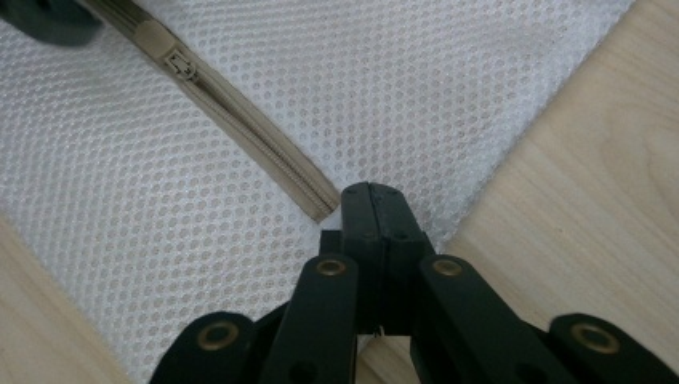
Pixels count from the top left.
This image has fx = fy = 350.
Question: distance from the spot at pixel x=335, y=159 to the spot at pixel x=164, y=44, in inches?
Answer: ~3.4 in

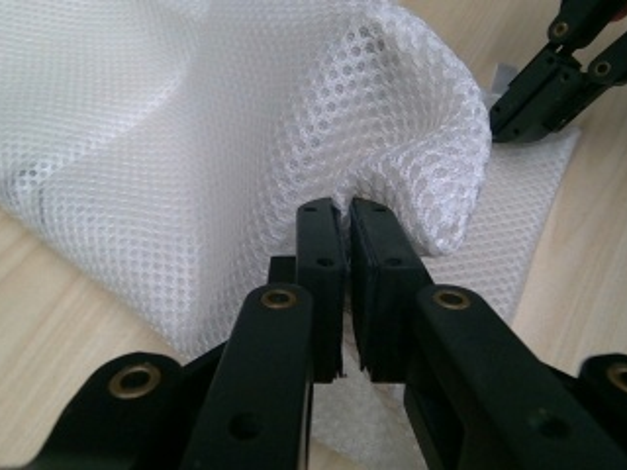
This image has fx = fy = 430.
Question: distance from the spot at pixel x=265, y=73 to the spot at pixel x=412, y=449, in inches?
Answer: ~5.5 in

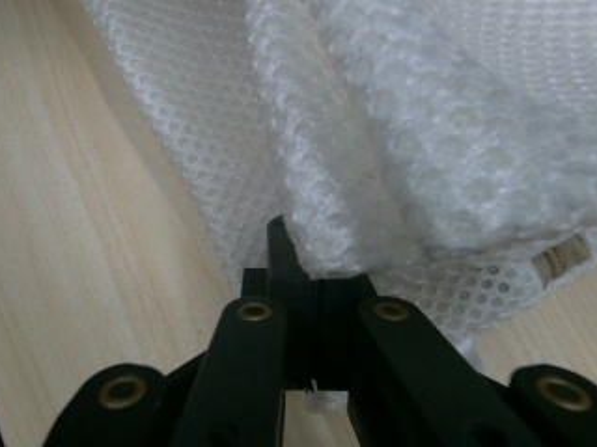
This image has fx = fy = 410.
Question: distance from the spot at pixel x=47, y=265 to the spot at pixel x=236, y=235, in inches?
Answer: ~2.3 in

